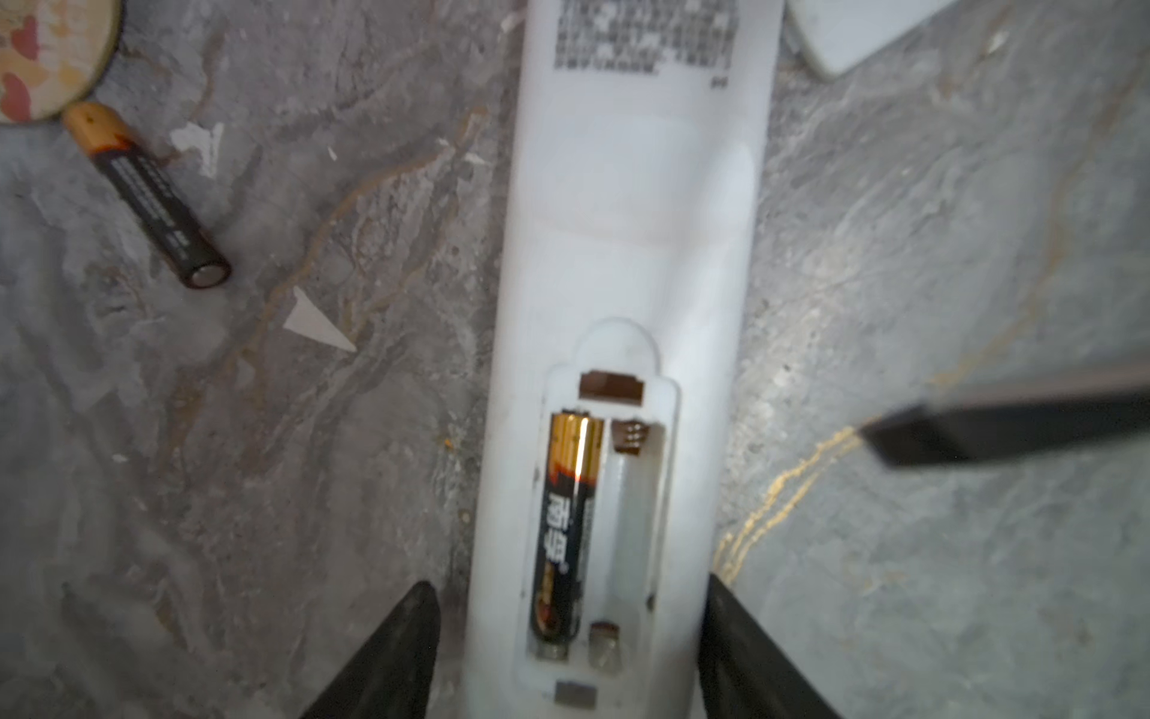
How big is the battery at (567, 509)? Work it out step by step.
Real span ≈ 4.5 cm
Opposite edges: (550, 659), (578, 413)
Span in the image = √((578 − 550)² + (659 − 413)²) = 248 px
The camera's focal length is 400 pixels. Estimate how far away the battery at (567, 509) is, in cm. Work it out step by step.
Depth = focal length × real span ÷ span in the image = 400 × 4.5 ÷ 248 = 7.3 cm
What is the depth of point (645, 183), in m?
0.075
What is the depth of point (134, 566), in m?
0.104
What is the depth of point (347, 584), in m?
0.101
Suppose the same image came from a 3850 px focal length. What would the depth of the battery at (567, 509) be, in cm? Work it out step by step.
Depth = focal length × real span ÷ span in the image = 3850 × 4.5 ÷ 248 = 69.9 cm
